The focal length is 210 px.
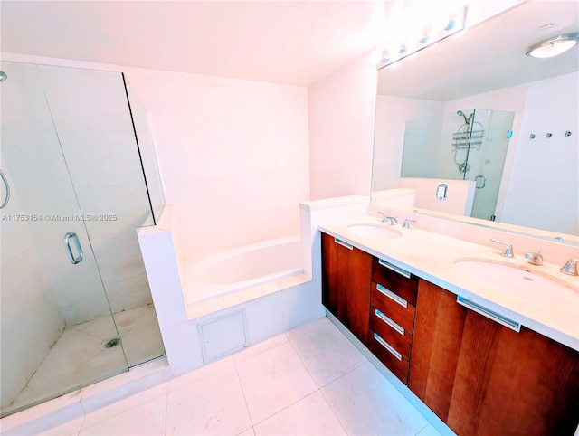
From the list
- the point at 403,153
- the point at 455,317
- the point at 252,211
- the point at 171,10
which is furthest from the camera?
the point at 252,211

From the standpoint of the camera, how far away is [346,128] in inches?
76.6

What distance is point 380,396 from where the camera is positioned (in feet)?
4.09

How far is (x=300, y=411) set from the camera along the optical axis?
118 centimetres

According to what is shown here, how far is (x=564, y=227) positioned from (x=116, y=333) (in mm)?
2728

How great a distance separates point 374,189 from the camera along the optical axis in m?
1.82

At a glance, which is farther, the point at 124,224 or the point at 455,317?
the point at 124,224

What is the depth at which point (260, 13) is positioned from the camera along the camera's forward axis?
1.15m

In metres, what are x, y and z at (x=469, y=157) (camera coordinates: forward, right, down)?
(1.25, 1.05, -0.35)

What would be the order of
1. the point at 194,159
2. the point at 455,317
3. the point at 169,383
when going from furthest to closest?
the point at 194,159, the point at 169,383, the point at 455,317

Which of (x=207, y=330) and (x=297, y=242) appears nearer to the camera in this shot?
(x=207, y=330)

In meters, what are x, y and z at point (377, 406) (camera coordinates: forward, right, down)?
(1.19, 0.49, 1.05)

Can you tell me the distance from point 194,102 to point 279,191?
1155mm

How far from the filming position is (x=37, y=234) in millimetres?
1575

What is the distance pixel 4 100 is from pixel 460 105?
2.82 m

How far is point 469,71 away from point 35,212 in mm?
2921

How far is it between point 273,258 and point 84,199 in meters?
1.68

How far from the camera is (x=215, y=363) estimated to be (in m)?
1.50

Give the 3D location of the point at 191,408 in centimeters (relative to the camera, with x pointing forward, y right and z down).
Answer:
(123, -56, 109)

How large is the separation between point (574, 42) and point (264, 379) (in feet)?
7.32

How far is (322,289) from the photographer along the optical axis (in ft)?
5.89

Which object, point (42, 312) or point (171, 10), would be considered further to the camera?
point (42, 312)

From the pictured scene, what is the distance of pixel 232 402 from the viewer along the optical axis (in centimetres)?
125
